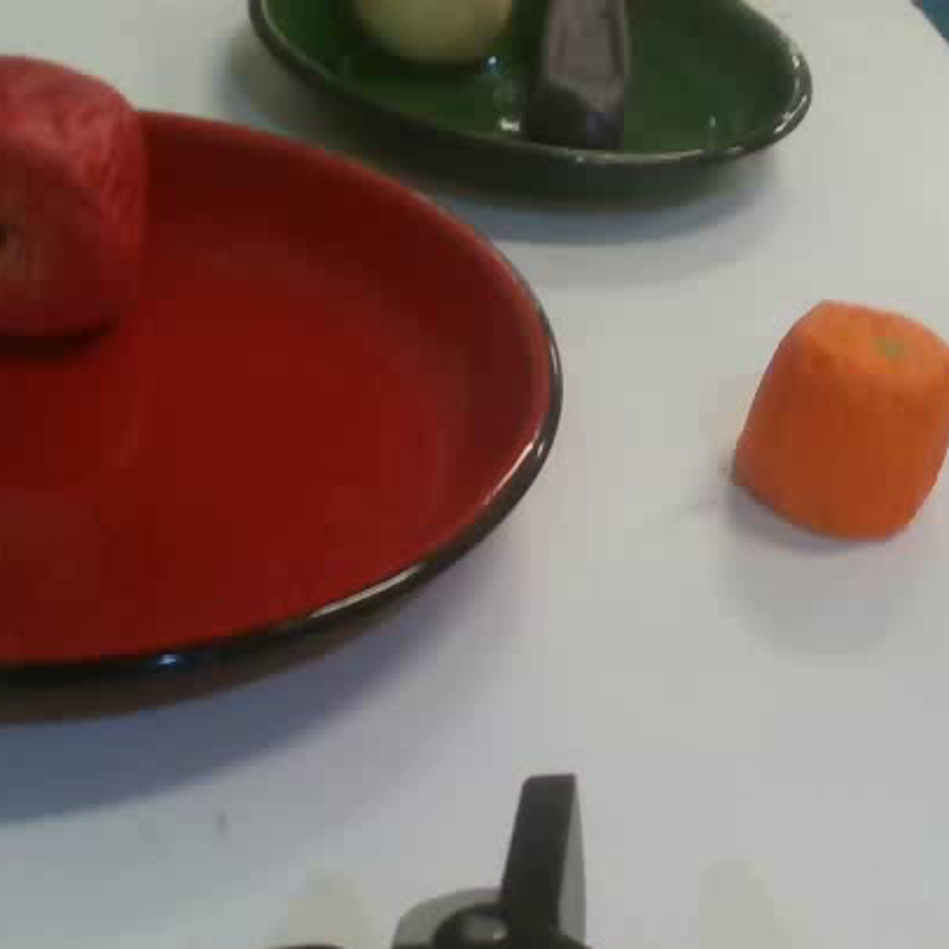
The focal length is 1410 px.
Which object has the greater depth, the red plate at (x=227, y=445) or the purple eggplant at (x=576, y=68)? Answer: Probably the purple eggplant.
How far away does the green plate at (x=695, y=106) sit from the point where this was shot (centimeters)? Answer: Estimated at 60.5 cm.
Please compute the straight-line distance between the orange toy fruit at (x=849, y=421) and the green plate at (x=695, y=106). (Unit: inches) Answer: They're about 10.7 in apart.
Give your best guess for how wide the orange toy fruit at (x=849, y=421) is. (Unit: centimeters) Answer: Somewhere near 5.8 cm.
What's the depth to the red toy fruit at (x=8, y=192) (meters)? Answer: It's about 0.370 m away.
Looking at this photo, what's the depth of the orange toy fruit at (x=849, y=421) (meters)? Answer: 0.386 m.
